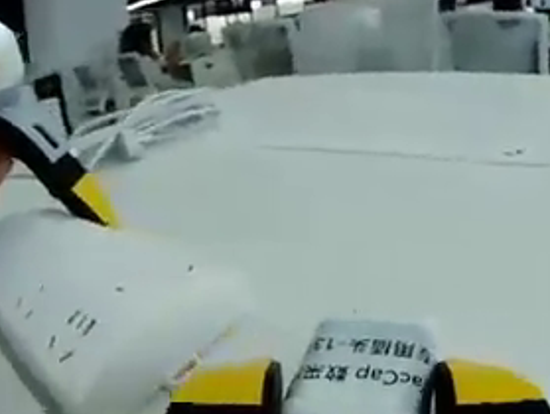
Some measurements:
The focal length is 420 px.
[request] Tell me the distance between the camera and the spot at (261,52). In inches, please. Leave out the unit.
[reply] 76.4
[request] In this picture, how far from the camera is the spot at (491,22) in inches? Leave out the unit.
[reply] 54.4
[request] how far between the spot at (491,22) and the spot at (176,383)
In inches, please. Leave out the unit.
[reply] 67.6
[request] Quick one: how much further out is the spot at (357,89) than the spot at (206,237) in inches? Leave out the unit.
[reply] 17.1
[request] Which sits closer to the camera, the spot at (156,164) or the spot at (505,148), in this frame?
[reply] spot at (505,148)
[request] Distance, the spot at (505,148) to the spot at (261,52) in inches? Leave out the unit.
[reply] 70.1
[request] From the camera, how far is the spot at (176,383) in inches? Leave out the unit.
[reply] 5.9
